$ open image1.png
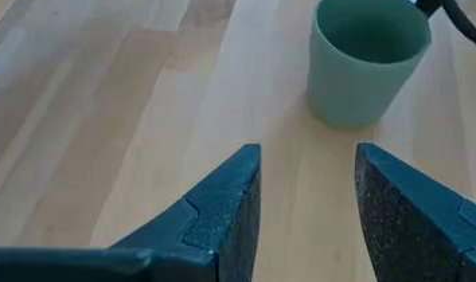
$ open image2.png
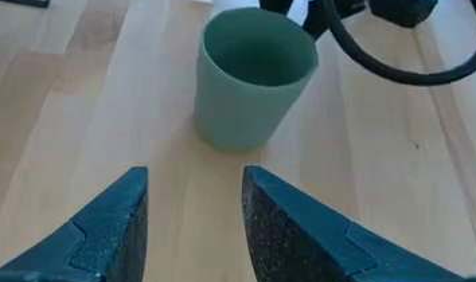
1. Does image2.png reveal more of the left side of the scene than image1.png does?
no
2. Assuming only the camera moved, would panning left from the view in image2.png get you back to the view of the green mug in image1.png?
yes
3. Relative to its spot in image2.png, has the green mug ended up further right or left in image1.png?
right
